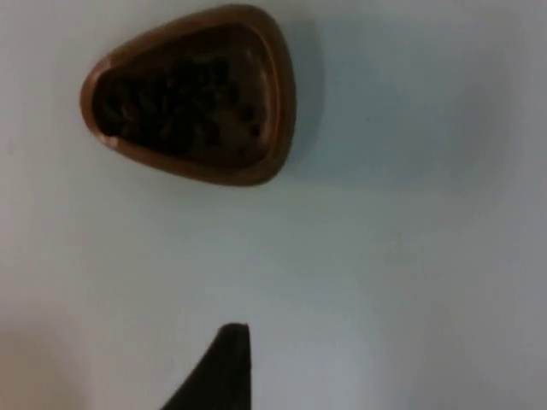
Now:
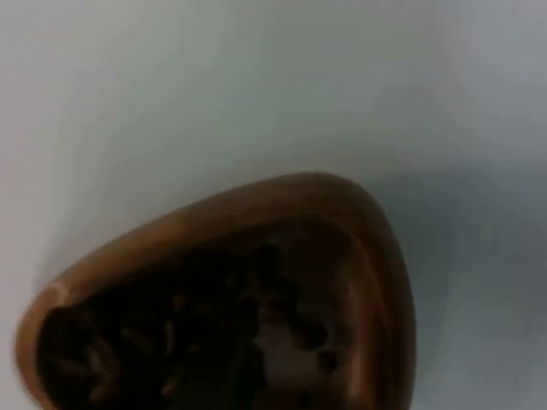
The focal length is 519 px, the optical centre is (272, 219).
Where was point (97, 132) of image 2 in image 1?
out of view
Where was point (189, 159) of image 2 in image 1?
[174, 15]
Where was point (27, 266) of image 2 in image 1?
[77, 76]
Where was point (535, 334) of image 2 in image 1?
[373, 128]
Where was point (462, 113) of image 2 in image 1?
out of view
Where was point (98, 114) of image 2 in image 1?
out of view
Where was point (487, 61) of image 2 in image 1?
out of view
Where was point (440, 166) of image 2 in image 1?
[321, 25]
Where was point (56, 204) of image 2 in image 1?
[95, 39]
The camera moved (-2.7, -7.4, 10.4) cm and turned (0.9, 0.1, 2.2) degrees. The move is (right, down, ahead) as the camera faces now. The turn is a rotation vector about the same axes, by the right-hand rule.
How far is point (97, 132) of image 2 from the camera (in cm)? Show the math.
In image 1: out of view, so can't triangulate
Depth by eye ≈ 14.5 cm
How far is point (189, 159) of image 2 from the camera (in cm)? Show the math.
In image 1: (174, 15)
Lens distortion: small
Corrected for the turn = (174, 15) rotated by (-0.9, -0.1, -2.2) degrees = (166, 28)
Parallax in y = 28 − 159 = -131 px
Pixels from centre = 28 − 219 = -191 px
Depth = (focal length × move down − pixels from centre × move ahead) ÷ parallax = (519 × (-7.4) − (-191) × 10.4) ÷ (-131) = (-3840.6 − (-1986.4)) ÷ (-131) = -1854.2 ÷ (-131) = 14.2 cm
